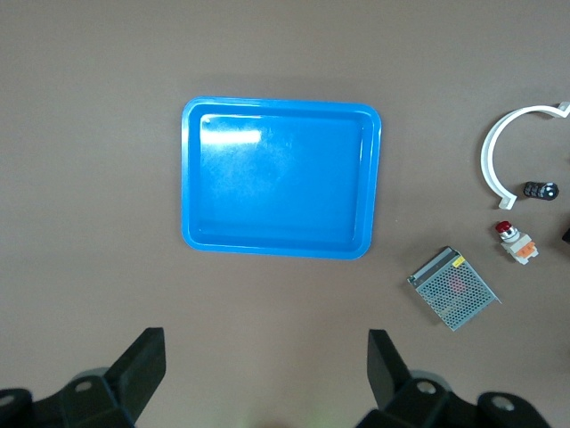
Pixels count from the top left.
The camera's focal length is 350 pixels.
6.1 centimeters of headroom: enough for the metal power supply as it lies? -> Yes.
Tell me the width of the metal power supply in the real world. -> Approximately 12.4 centimeters.
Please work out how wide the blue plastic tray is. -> Approximately 33.3 centimeters.
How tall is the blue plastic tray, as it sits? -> Approximately 3.0 centimeters.
